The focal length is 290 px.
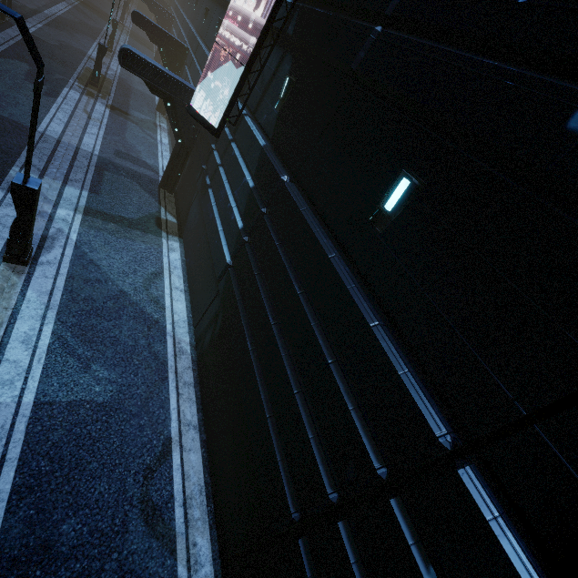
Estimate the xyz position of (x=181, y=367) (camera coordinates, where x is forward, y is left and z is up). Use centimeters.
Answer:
(864, 319, -232)

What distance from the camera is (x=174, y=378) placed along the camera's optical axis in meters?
8.27

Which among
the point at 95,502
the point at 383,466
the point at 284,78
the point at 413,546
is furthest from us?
the point at 284,78

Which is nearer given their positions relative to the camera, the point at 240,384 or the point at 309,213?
the point at 309,213

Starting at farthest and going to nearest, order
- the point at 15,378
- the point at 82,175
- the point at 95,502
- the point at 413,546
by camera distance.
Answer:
the point at 82,175 → the point at 15,378 → the point at 95,502 → the point at 413,546

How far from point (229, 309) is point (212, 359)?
1.74 meters

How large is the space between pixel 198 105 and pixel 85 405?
10.8 metres

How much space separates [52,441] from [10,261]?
503 cm

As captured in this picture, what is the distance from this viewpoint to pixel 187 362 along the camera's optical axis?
8868mm

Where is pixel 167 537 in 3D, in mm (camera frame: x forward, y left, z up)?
(5851, 2434, -4996)

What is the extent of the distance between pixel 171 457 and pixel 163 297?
5.15 metres

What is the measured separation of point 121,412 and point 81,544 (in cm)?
240

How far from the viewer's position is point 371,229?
471cm

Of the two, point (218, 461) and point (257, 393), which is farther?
point (218, 461)

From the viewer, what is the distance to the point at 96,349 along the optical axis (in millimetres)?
7591

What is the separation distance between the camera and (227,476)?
21.3 ft

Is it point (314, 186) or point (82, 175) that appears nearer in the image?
point (314, 186)

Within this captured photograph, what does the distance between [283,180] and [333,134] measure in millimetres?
1520

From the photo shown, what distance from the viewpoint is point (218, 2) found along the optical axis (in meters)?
17.1

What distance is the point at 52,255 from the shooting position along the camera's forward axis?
8762mm

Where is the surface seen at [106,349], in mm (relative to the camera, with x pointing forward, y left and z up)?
(7743, 4861, -1597)

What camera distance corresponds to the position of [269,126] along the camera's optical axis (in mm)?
8407

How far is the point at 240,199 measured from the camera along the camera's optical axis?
8.44 metres
